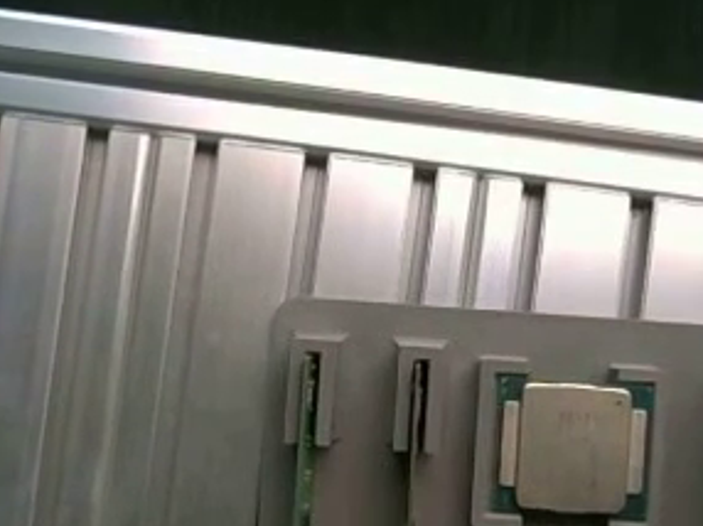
Q1. what depth is pixel <519, 219> at
(in cm)
A1. About 35.3cm from the camera.

Q2. From the camera, how far is pixel <541, 160>? (in cm)
A2. Approximately 35.4cm.

Q3. Are the camera and the ribbed aluminium table at pixel <3, 458> separated by more than 16cm? (Y/N)
A3. Y

Q4. What's the distance to pixel <438, 328> from the camera position? (in cm)
A4. Somewhere near 34.2cm.

Q5. What's the range from the camera to the square processor at pixel <573, 451>? (in cm)
A5. About 32.2cm from the camera.

Q6. Can you tell how far pixel <677, 310> is from the camera? (in cm)
A6. Depth: 34.6cm.

Q7. Along the viewing direction, how far away is pixel <57, 62>? (in cm)
A7. It's about 36.0cm away.

Q8. depth from camera for pixel <635, 325>
(in cm)
A8. That's 34.0cm.

